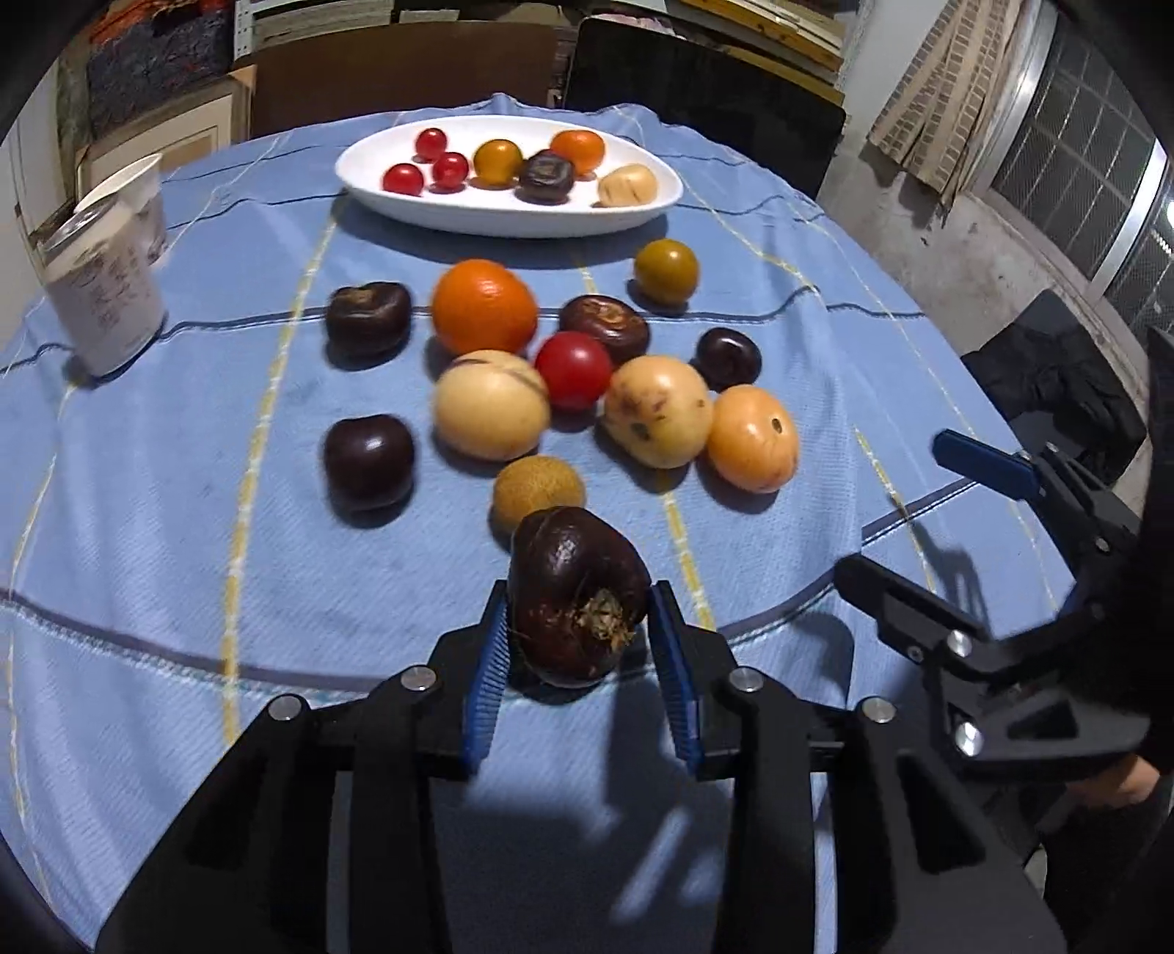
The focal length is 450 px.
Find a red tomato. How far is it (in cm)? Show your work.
Position in the image: (573, 369)
Endpoints: (560, 332), (592, 409)
Size in the image = sqrt((592 - 560)**2 + (409 - 332)**2) = 83 px
Actual size ~ 3.1 cm
Depth = focal length * actual size / size in the image = 450 * 3.1 / 83 = 16.8 cm
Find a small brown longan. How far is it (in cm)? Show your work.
Position in the image: (538, 494)
Endpoints: (491, 508), (576, 472)
Size in the image = sqrt((576 - 491)**2 + (508 - 472)**2) = 92 px
Actual size ~ 2.8 cm
Depth = focal length * actual size / size in the image = 450 * 2.8 / 92 = 13.7 cm
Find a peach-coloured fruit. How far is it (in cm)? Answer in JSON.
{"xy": [753, 439], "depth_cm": 15.6}
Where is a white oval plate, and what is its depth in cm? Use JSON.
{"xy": [507, 210], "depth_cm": 19.8}
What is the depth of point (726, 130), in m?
1.022
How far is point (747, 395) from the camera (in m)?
0.164
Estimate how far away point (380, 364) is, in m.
0.173
